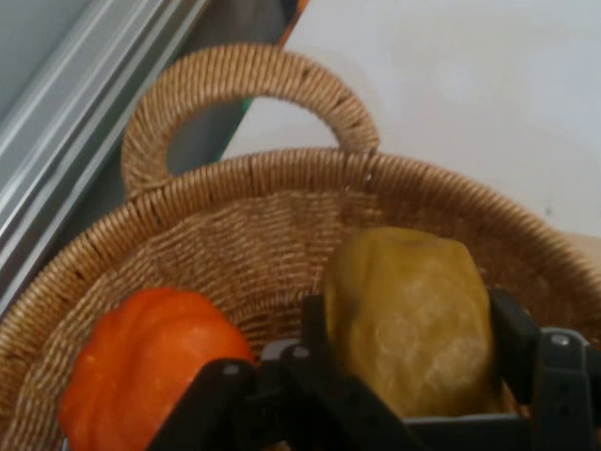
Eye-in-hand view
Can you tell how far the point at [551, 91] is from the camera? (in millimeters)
368

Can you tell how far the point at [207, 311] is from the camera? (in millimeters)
240

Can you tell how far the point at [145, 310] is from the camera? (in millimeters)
239

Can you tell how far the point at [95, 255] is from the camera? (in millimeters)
270

